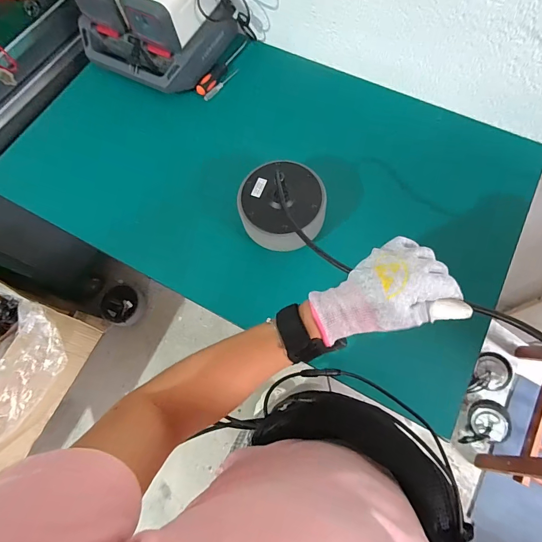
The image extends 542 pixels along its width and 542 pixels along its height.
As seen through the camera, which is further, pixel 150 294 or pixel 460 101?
pixel 150 294

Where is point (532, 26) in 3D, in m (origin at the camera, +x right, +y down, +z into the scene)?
(0.413, -0.385, 0.503)

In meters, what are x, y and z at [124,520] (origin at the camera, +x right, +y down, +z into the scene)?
(-0.072, 0.125, 0.183)

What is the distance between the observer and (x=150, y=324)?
1360mm

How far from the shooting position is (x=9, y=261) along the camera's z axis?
1.057m

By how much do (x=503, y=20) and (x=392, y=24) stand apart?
0.609 ft

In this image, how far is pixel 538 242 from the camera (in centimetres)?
98.4

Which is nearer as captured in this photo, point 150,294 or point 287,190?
point 287,190

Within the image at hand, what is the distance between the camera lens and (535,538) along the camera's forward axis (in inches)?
41.97

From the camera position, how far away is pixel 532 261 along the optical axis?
1.017 metres

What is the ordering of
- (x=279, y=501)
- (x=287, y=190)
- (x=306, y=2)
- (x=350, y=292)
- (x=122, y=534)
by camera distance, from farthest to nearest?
(x=306, y=2) → (x=287, y=190) → (x=350, y=292) → (x=279, y=501) → (x=122, y=534)

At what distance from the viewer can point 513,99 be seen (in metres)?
0.616

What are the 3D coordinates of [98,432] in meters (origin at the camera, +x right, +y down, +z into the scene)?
(-0.132, 0.125, 0.284)

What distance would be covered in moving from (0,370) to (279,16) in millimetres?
1106

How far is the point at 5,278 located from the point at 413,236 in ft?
3.762

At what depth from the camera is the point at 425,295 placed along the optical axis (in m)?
0.293

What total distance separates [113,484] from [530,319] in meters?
1.310

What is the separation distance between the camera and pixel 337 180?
661 mm

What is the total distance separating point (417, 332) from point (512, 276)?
2.542ft

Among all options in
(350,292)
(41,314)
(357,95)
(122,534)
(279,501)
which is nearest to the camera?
(122,534)

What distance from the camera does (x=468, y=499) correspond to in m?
1.121

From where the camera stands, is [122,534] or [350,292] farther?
[350,292]

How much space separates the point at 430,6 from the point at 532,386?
124.4cm
